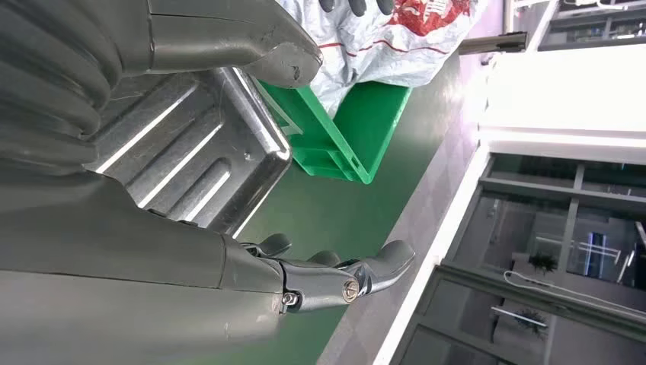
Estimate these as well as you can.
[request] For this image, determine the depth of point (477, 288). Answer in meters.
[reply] 2.517m from the camera.
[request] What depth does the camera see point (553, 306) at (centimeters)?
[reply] Somewhere near 223.2cm.
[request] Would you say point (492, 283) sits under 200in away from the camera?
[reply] yes
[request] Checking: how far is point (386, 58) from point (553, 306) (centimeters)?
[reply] It comes to 250.3cm.
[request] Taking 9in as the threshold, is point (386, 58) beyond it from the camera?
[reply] yes
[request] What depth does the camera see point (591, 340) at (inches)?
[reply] I'd say 82.7in.
